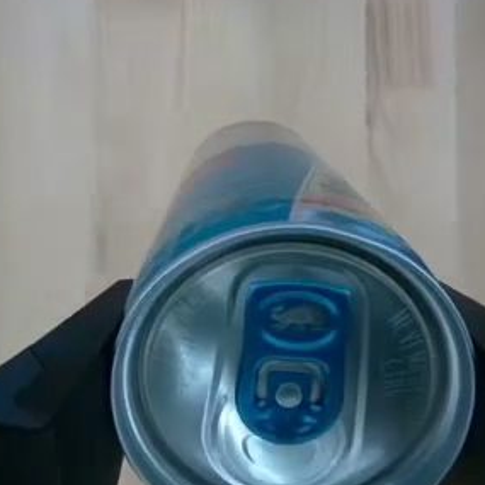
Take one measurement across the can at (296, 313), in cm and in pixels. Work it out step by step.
Actual size ≈ 4.3 cm
Endpoints: (126, 313), (456, 313)
Size in the image = 456 − 126 = 330 px
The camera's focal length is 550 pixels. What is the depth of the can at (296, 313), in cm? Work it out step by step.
Depth = focal length × actual size ÷ size in the image = 550 × 4.3 ÷ 330 = 7.2 cm
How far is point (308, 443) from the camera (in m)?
0.073
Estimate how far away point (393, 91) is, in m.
0.281
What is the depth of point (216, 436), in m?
0.073
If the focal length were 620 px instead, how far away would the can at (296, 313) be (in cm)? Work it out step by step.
Depth = focal length × actual size ÷ size in the image = 620 × 4.3 ÷ 330 = 8.1 cm
